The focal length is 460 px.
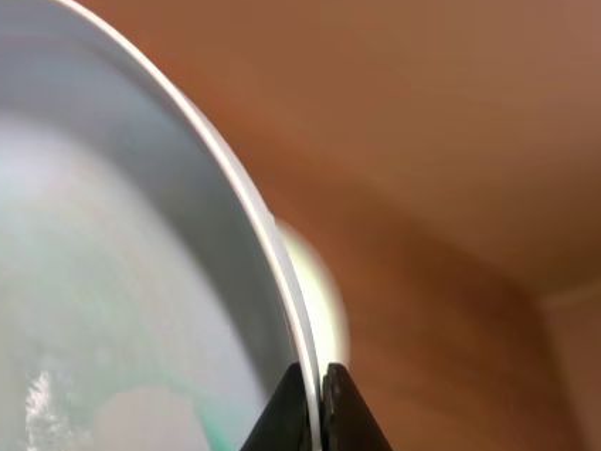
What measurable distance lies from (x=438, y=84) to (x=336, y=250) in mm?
219

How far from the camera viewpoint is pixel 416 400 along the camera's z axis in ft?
1.58

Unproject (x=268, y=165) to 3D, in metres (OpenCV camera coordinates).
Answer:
(-0.034, -0.065, 0.500)

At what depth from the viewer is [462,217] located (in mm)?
705

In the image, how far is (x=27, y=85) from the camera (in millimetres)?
117

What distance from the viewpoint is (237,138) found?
0.48 meters

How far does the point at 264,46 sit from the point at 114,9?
14.8 cm

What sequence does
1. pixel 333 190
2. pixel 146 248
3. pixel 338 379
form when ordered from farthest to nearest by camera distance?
1. pixel 333 190
2. pixel 146 248
3. pixel 338 379

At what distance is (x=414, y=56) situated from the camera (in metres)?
0.48

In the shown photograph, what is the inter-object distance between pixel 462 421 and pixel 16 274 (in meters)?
0.52

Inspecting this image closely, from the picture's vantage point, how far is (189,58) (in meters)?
0.49

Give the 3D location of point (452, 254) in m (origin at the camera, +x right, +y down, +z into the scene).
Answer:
(0.241, 0.046, 0.719)

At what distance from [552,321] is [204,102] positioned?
77.7cm

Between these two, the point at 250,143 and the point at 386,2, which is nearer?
the point at 386,2

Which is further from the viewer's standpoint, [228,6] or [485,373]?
[485,373]

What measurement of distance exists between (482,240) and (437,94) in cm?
32.7

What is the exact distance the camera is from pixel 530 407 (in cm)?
66.0

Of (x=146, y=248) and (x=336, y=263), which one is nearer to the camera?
(x=146, y=248)

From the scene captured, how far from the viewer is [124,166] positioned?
0.374ft

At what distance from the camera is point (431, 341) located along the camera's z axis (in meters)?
0.56

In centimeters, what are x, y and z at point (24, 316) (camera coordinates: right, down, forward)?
(-7.6, 2.5, 13.0)

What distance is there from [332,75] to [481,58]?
0.16m

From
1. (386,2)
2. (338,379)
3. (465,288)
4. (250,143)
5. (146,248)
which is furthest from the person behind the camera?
(465,288)
